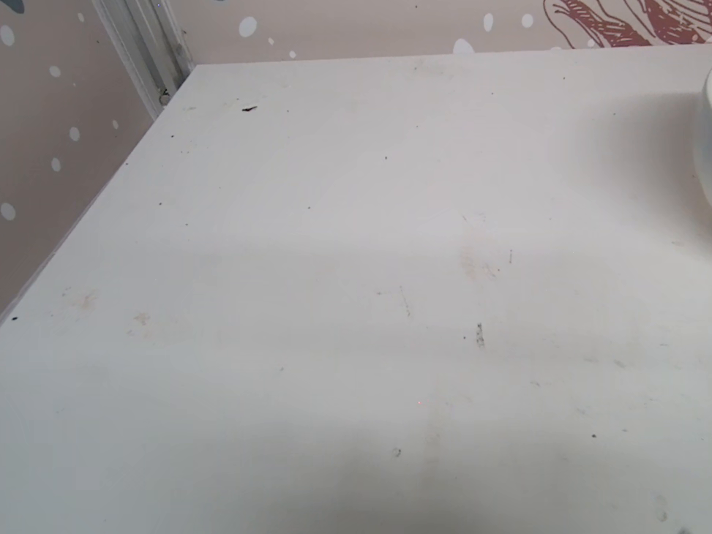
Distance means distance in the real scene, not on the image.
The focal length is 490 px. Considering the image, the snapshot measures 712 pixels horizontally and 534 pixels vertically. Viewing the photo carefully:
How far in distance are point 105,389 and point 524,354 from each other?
181 millimetres

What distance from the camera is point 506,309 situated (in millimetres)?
214

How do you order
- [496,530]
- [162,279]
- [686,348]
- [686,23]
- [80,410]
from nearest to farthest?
1. [496,530]
2. [686,348]
3. [80,410]
4. [162,279]
5. [686,23]

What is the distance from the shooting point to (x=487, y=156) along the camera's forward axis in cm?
29.2

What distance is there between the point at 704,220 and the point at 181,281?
26.5cm

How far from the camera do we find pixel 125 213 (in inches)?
12.47

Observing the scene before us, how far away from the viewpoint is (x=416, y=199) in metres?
0.275

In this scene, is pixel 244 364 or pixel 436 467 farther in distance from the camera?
pixel 244 364

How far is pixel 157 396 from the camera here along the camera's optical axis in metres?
0.219

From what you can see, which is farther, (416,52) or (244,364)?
(416,52)

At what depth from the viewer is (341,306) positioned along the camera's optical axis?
0.233 meters

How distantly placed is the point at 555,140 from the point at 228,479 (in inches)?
9.69

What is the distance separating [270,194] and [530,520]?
219 mm

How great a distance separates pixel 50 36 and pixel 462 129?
30.1 cm

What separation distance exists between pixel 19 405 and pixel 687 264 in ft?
0.995

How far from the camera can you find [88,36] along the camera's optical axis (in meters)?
0.420

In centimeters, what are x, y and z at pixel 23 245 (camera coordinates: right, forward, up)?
(-21.9, 36.5, 1.2)

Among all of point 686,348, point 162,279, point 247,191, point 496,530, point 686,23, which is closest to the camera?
point 496,530

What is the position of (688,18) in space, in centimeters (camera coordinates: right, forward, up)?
(25.3, 34.9, 17.7)

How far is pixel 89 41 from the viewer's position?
0.422 meters

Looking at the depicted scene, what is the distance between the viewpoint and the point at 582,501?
0.511 ft

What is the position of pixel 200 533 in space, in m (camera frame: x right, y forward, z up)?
(-0.053, 0.176, -0.087)

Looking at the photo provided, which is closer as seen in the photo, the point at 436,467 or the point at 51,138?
the point at 436,467
